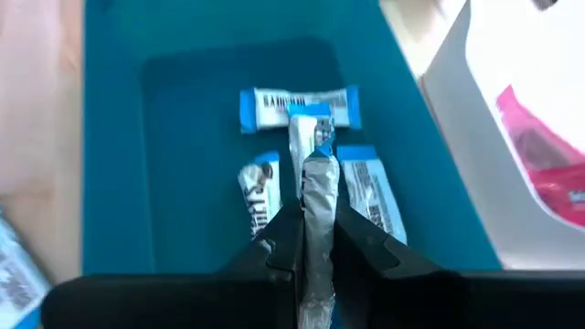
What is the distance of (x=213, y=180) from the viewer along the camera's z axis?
21.1 centimetres

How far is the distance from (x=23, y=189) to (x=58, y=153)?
1.22 inches

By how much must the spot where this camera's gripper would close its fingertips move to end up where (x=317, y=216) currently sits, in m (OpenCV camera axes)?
(-0.003, -0.003, -0.021)

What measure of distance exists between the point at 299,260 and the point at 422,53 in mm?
268

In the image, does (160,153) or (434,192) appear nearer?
(434,192)

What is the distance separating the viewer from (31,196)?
19.5 cm

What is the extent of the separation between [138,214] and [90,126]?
62 mm

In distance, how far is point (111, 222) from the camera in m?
0.149

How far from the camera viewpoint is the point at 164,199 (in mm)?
202

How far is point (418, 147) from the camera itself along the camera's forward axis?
0.182 meters

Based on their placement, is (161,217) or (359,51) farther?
(359,51)

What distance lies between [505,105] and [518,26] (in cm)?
6.3

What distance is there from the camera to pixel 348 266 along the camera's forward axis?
0.075 meters

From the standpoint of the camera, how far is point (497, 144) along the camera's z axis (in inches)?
7.31

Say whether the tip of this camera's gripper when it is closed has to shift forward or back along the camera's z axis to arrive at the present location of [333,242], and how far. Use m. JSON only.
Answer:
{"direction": "back", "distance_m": 0.022}

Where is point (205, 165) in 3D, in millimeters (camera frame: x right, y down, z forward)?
(-62, 2, 214)

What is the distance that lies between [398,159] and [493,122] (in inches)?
2.39

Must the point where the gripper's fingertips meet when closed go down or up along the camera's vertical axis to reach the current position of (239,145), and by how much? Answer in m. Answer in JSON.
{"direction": "up", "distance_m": 0.032}

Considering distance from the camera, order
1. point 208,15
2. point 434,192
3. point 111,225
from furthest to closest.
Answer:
point 208,15, point 434,192, point 111,225

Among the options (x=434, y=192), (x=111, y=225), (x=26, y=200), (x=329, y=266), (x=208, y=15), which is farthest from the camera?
(x=208, y=15)

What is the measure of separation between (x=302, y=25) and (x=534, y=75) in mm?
214

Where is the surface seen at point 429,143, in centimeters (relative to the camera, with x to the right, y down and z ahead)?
(7.9, -1.2, 17.1)

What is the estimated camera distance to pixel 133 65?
230 millimetres

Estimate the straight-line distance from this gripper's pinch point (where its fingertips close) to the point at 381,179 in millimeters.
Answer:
113

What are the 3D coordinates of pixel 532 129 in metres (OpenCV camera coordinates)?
(0.199, -0.028, 0.243)

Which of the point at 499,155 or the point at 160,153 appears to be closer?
the point at 499,155

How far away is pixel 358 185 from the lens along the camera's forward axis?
0.205 m
